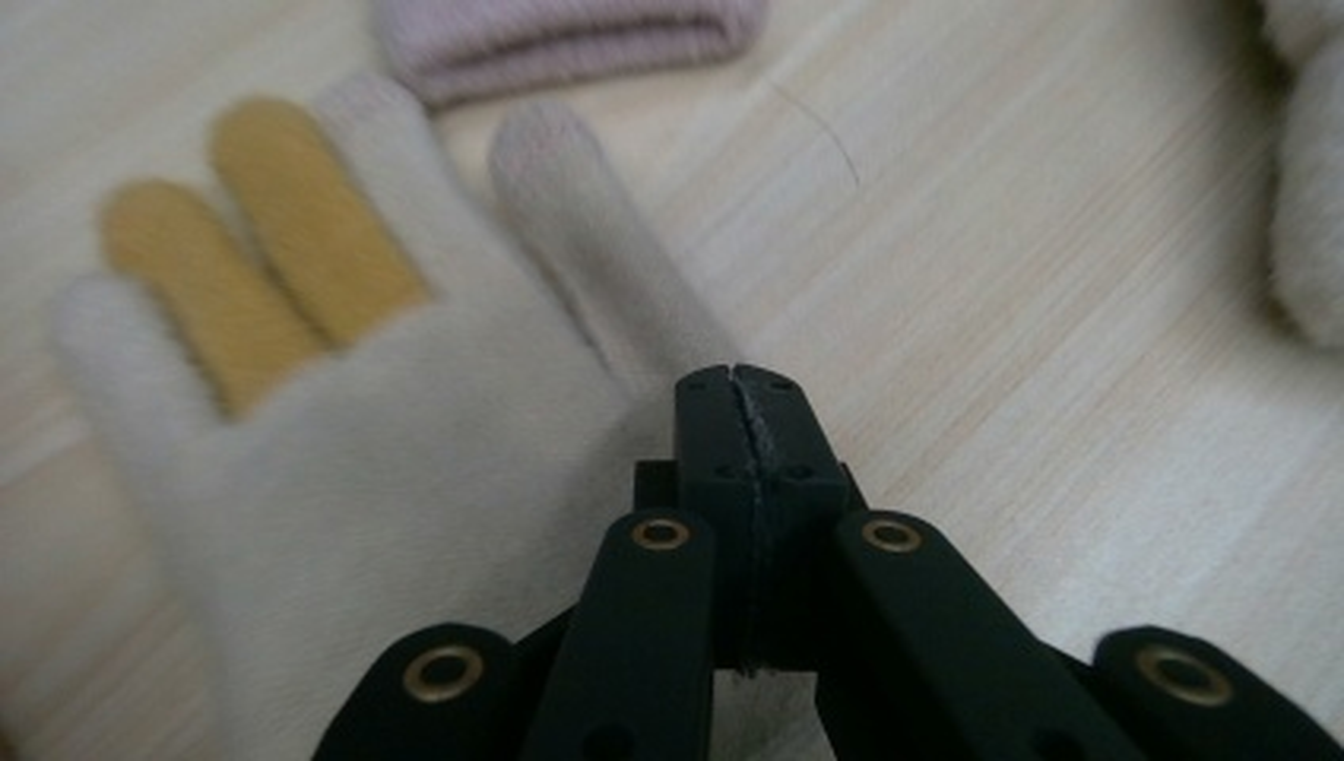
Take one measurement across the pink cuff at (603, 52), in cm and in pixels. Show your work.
True size ~ 7.0 cm
Endpoints: (388, 52), (736, 52)
Size in the image = 736 - 388 = 348 px
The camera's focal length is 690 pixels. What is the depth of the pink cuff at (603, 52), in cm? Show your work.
Distance = focal length * true size / size in the image = 690 * 7.0 / 348 = 13.9 cm
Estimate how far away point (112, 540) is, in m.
0.121
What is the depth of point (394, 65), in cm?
12.9
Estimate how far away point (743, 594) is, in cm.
7.7
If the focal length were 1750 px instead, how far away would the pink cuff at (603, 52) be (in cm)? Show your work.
Distance = focal length * true size / size in the image = 1750 * 7.0 / 348 = 35.2 cm
